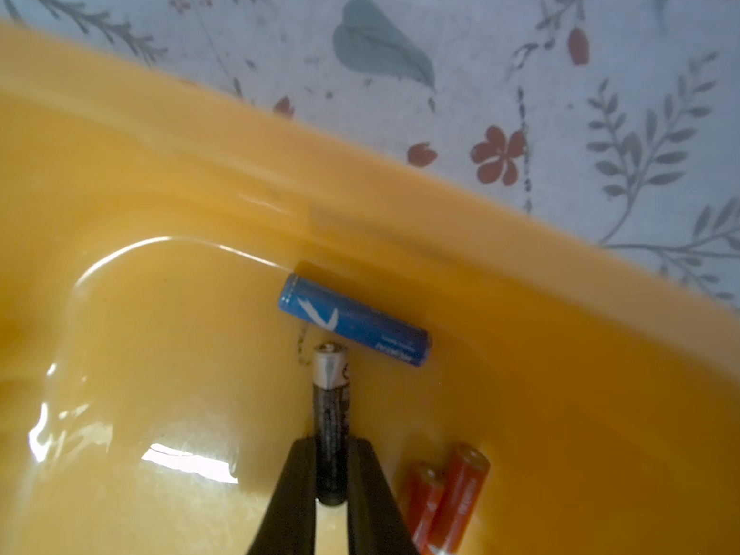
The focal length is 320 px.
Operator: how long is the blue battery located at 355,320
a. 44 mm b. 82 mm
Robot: a
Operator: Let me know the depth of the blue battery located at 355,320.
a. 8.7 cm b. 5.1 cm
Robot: a
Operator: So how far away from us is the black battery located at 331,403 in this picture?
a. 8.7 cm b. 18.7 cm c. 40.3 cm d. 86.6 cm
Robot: a
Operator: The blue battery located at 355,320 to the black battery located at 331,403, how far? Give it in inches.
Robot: 0.9 in
